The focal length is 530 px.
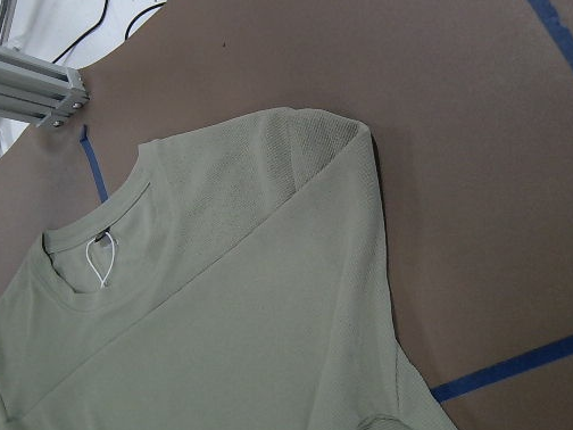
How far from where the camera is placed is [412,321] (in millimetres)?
355

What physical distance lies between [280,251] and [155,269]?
134 mm

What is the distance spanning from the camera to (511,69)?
13.06 inches

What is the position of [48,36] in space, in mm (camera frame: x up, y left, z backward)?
(255, 341, -755)

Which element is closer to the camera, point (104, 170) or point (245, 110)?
point (245, 110)

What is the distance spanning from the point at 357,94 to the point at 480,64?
0.088 m

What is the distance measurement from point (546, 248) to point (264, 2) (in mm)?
289

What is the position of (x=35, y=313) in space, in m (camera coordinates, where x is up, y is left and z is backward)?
(-0.104, 0.266, -0.564)

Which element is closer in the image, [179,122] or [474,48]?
[474,48]

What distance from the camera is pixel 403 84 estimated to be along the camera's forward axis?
1.208ft

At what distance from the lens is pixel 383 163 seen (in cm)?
37.2

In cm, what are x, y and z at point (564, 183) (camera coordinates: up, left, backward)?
(1.9, -16.7, -31.3)

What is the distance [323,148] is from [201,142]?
0.398ft

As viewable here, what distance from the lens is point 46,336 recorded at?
0.552m

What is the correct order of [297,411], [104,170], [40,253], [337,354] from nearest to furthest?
[337,354], [297,411], [104,170], [40,253]

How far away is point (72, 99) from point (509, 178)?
40.9cm

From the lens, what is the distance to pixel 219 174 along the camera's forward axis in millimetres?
446

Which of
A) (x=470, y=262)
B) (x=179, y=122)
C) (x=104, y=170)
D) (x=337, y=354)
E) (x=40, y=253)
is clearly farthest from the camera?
(x=40, y=253)

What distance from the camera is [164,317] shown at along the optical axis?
0.468m

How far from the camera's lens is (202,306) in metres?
0.447

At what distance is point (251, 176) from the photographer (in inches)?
16.88

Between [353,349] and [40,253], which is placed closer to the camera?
[353,349]

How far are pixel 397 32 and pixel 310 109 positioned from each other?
8.3 cm
